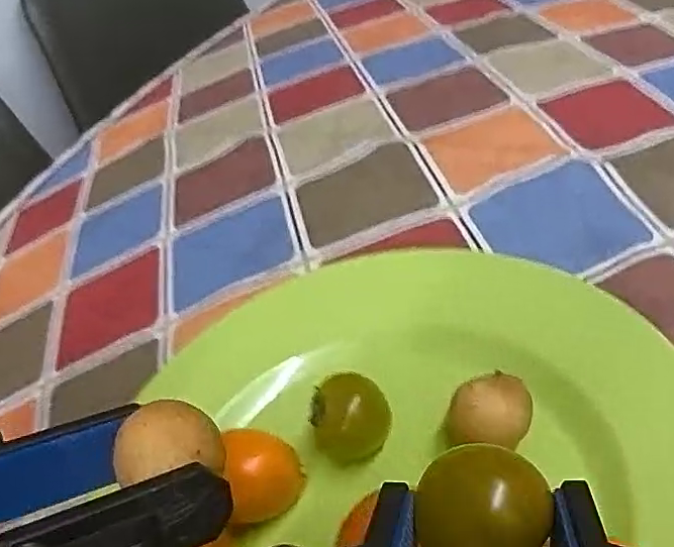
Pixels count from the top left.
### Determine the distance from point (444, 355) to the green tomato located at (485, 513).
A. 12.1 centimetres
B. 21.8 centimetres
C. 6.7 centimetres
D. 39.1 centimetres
A. 12.1 centimetres

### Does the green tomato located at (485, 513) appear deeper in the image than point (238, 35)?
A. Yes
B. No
B. No

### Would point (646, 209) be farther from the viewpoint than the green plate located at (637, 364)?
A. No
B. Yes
B. Yes

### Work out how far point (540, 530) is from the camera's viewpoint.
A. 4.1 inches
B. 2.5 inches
A. 4.1 inches

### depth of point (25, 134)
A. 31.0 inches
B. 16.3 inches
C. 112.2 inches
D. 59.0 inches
A. 31.0 inches

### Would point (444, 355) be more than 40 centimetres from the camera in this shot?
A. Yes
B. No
B. No

